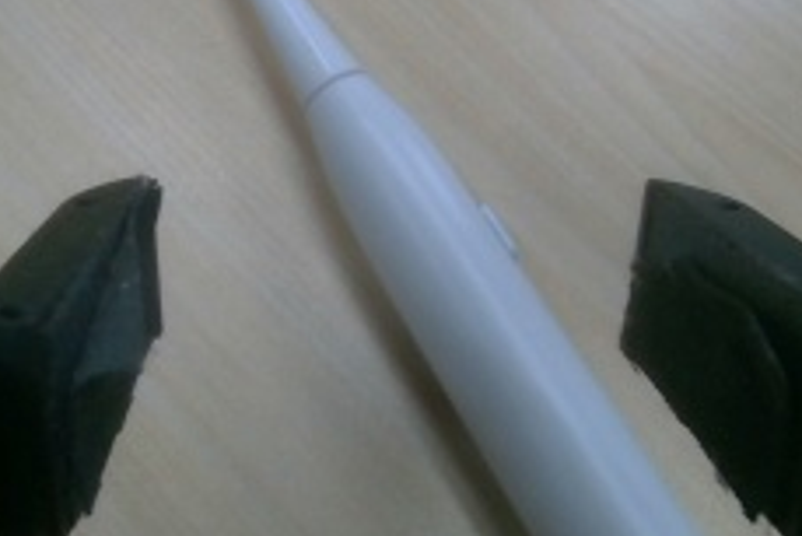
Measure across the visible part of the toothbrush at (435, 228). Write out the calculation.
Actual size: about 2.3 cm
Opposite edges: (377, 266), (474, 203)
Size in the image = sqrt((474 - 377)^2 + (266 - 203)^2) = 116 px
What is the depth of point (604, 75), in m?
0.195
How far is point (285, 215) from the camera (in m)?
0.167
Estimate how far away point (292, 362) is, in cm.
15.5
